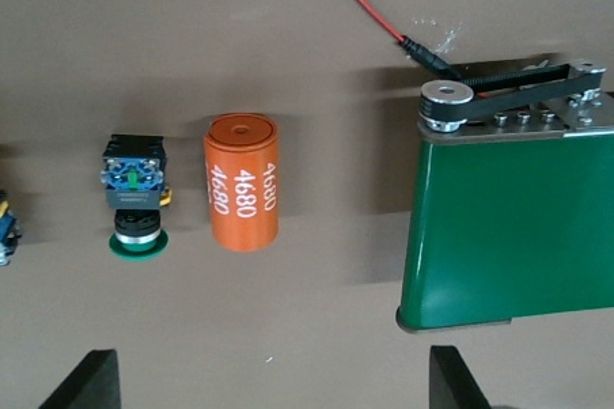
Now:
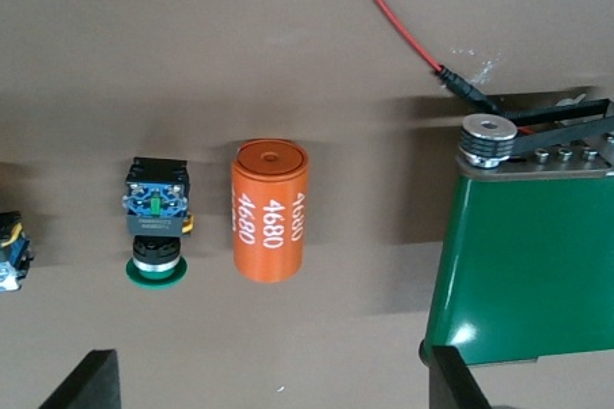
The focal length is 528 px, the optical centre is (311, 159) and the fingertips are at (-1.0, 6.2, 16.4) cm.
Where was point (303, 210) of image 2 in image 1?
[274, 180]
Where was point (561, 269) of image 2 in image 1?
[528, 231]
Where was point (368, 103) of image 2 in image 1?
[336, 76]
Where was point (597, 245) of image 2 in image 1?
[561, 206]
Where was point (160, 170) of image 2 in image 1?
[137, 145]
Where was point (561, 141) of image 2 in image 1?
[520, 105]
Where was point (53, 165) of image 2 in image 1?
[34, 144]
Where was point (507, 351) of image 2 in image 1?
[480, 313]
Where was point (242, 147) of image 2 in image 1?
[214, 121]
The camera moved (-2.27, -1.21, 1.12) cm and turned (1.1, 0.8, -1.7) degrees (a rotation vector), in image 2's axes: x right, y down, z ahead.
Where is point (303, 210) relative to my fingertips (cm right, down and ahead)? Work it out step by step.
Same point in image 1: (274, 180)
Lens distortion: small
Without the rotation = (274, 180) rotated by (-1.1, -0.8, 1.7) degrees = (266, 189)
Parallax in x = 266 − 303 = -37 px
Pixels from centre = 266 − 311 = -45 px
Depth = (focal length × move right − pixels from centre × move ahead) ÷ parallax = (528 × (-2.27) − (-45) × 1.12) ÷ (-37) = (-1198.56 − (-50.4)) ÷ (-37) = -1148.16 ÷ (-37) = 31.0 cm
Right of the camera = (x − centre x) × depth ÷ focal length = (303 − 311) × 31.0 ÷ 528 = -0.5 cm
Down from the camera = (y − centre y) × depth ÷ focal length = (210 − 159) × 31.0 ÷ 528 = 3.0 cm
Offset = (right, down, depth) − fingertips = (-0.5, 3.0, 31.0) − (-1.0, 6.2, 16.4) = (0.5, -3.2, 14.6) cm
Between the fingers? no
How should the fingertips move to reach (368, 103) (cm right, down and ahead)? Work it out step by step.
Same point in image 1: (336, 76)
Lens distortion: small
Without the rotation = (336, 76) rotated by (-1.1, -0.8, 1.7) degrees = (331, 87)
Parallax in x = 331 − 368 = -37 px
Pixels from centre = 331 − 311 = 20 px
Depth = (focal length × move right − pixels from centre × move ahead) ÷ parallax = (528 × (-2.27) − 20 × 1.12) ÷ (-37) = (-1198.56 − 22.4) ÷ (-37) = -1220.96 ÷ (-37) = 33.0 cm
Right of the camera = (x − centre x) × depth ÷ focal length = (368 − 311) × 33.0 ÷ 528 = 3.6 cm
Down from the camera = (y − centre y) × depth ÷ focal length = (103 − 159) × 33.0 ÷ 528 = -3.5 cm
Offset = (right, down, depth) − fingertips = (3.6, -3.5, 33.0) − (-1.0, 6.2, 16.4) = (4.6, -9.7, 16.6) cm
Between the fingers? no
